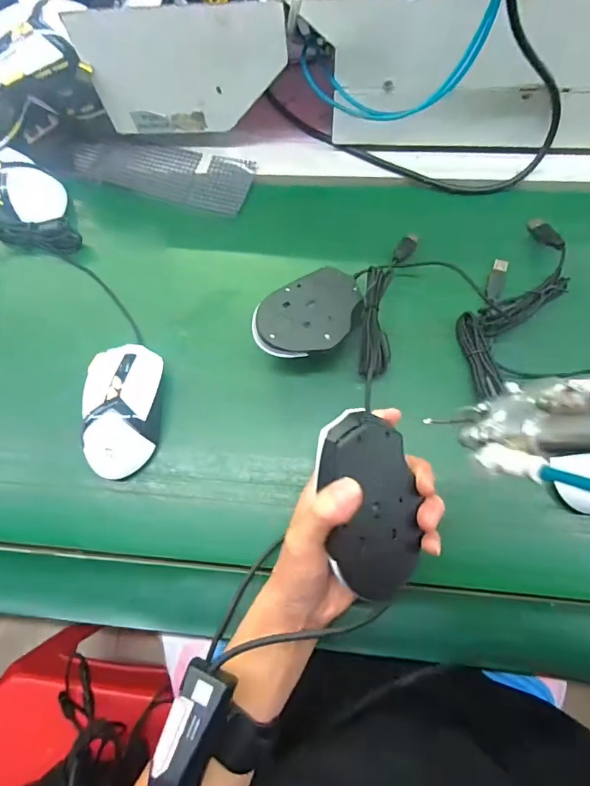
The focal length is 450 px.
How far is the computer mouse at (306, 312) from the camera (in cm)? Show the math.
Endpoints: (254, 312), (355, 312)
Physical size: about 9.3 cm
Size in the image = 355 - 254 = 101 px
Depth = focal length * physical size / size in the image = 450 * 9.3 / 101 = 41.4 cm
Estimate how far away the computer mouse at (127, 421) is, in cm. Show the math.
Endpoints: (126, 344), (116, 481)
Physical size: about 12.4 cm
Size in the image = sqrt((126 - 116)^2 + (481 - 344)^2) = 137 px
Depth = focal length * physical size / size in the image = 450 * 12.4 / 137 = 40.7 cm
